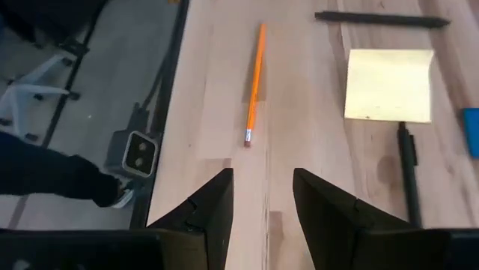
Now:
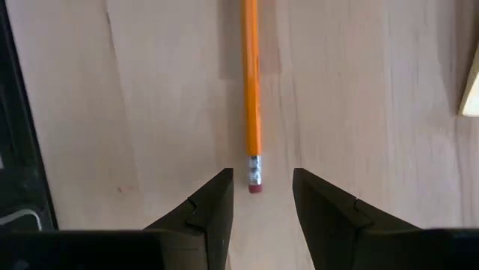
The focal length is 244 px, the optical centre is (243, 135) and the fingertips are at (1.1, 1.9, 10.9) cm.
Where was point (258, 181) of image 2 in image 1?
[249, 139]
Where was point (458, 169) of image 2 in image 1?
[349, 153]
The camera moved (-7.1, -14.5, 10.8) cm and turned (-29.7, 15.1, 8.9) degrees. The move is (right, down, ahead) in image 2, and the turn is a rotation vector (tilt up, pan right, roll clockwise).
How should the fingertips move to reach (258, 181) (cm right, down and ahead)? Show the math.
Same point in image 1: (249, 139)
Lens distortion: small
Corrected for the turn = (249, 139) rotated by (29.7, -15.1, -8.9) degrees = (168, 3)
Parallax in y = 3 - 181 = -178 px
Pixels from centre = 3 - 135 = -132 px
Depth = (focal length * move down - pixels from centre * move ahead) / parallax = (244 * (-14.5) - (-132) * 10.8) / (-178) = (-3538 - (-1425.6)) / (-178) = -2112.4 / (-178) = 11.9 cm
Right of the camera = (x - centre x) * depth / focal length = (258 - 243) * 11.9 / 244 = 0.7 cm
Down from the camera = (y - centre y) * depth / focal length = (181 - 135) * 11.9 / 244 = 2.2 cm
From the fingertips = (right, down, depth) - fingertips = (0.7, 2.2, 11.9) - (1.1, 1.9, 10.9) = (-0.4, 0.3, 1.0) cm
If I closed now, would that point be between the fingertips? maybe
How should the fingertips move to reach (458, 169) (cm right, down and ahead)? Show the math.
Same point in image 1: (349, 153)
Lens distortion: small
Corrected for the turn = (349, 153) rotated by (29.7, -15.1, -8.9) degrees = (277, 9)
Parallax in x = 277 - 458 = -181 px
Pixels from centre = 277 - 243 = 34 px
Depth = (focal length * move right - pixels from centre * move ahead) / parallax = (244 * (-7.1) - 34 * 10.8) / (-181) = (-1732.4 - 367.2) / (-181) = -2099.6 / (-181) = 11.6 cm
Right of the camera = (x - centre x) * depth / focal length = (458 - 243) * 11.6 / 244 = 10.2 cm
Down from the camera = (y - centre y) * depth / focal length = (169 - 135) * 11.6 / 244 = 1.6 cm
From the fingertips = (right, down, depth) - fingertips = (10.2, 1.6, 11.6) - (1.1, 1.9, 10.9) = (9.1, -0.3, 0.7) cm
If I closed now, would that point be between the fingertips? no
